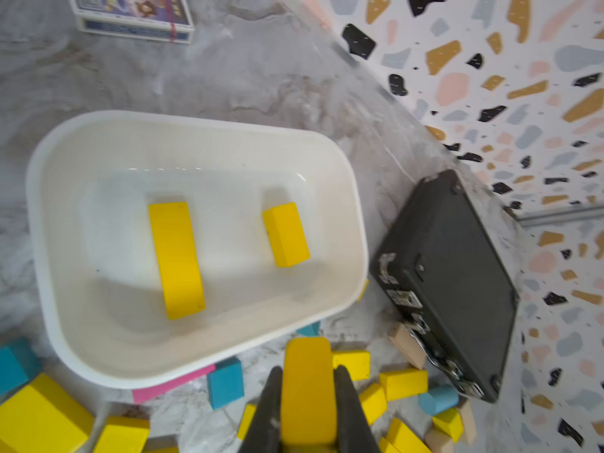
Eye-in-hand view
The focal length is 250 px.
the short yellow block near <282, 222> depth (from camera):
250 mm.
Euclidean distance the short yellow block near <282, 222> to the small teal cube near <225, 381>:
142 mm.
the short yellow block near <282, 222> real width:
35 mm.
sensor-to-small teal cube near <225, 381> distance:
223 mm.
